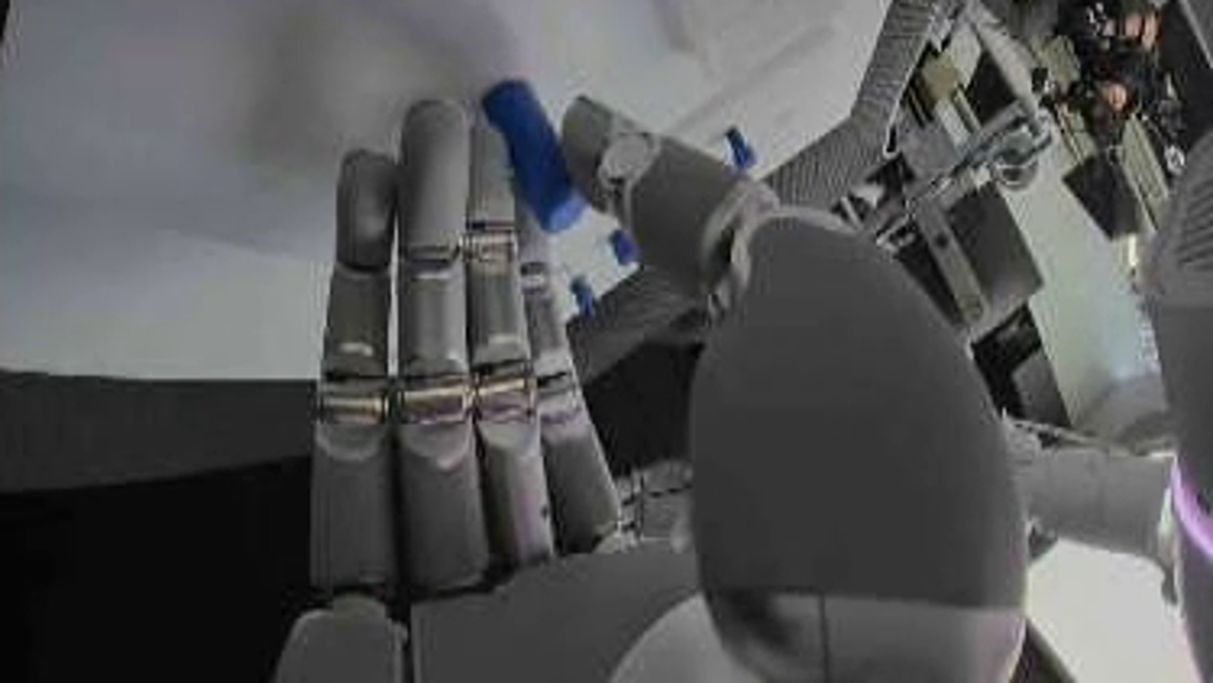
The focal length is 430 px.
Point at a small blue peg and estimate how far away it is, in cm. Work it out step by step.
Pixel: (528, 147)
Edges: (502, 81), (565, 227)
Apparent size = √((565 − 502)² + (227 − 81)²) = 159 px
Real size ≈ 4.1 cm
Distance from the camera = focal length × real size / apparent size = 430 × 4.1 / 159 = 11.1 cm
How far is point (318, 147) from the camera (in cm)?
10.7
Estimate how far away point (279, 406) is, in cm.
22.4
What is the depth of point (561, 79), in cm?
14.8
